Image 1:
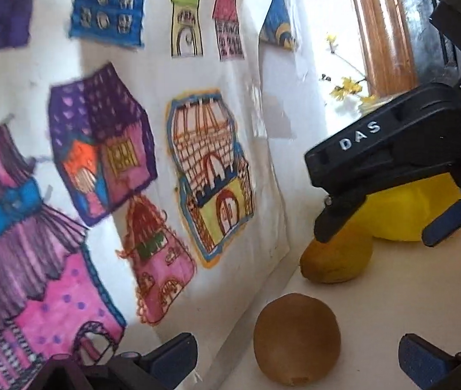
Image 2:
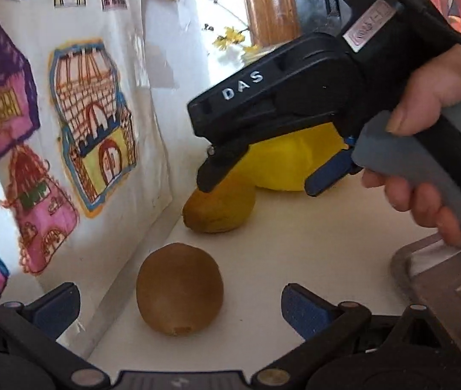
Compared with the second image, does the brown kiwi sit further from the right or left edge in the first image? left
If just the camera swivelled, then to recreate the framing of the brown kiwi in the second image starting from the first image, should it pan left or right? right
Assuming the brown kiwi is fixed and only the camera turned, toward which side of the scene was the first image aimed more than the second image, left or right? left
